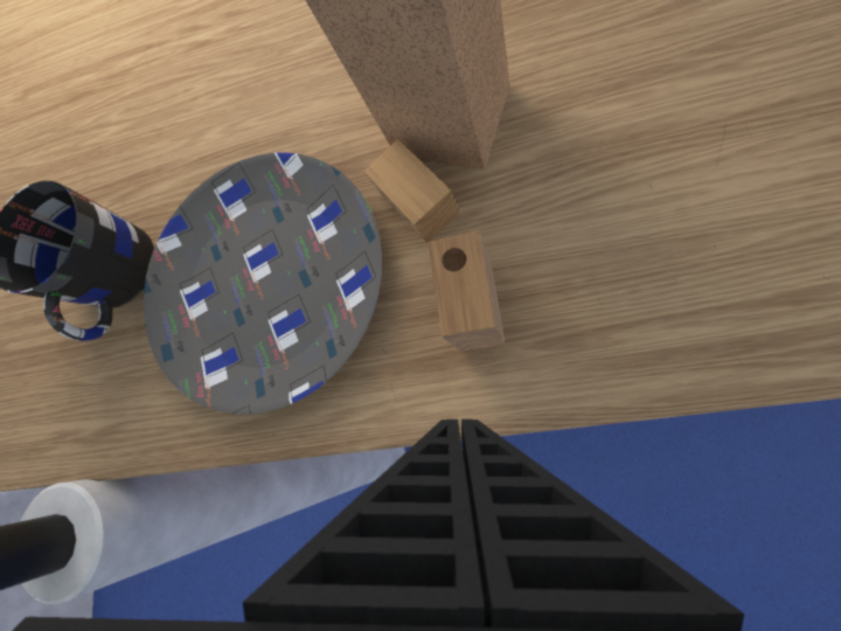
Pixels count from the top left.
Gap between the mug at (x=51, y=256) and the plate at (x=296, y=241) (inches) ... 0.4
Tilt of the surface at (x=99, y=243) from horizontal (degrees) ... 86
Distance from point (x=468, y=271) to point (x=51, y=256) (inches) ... 15.3
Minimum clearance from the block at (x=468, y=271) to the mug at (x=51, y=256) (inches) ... 10.7
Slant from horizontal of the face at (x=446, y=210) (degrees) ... 90
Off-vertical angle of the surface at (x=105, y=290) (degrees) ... 5
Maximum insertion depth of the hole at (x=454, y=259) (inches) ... 0.4
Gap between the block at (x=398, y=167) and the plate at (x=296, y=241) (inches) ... 0.5
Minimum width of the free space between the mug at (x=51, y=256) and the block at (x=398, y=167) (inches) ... 8.6
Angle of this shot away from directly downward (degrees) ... 19
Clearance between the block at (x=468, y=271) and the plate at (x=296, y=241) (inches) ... 1.9
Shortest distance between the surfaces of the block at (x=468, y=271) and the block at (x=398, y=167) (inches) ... 1.2
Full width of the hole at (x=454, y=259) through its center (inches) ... 0.6
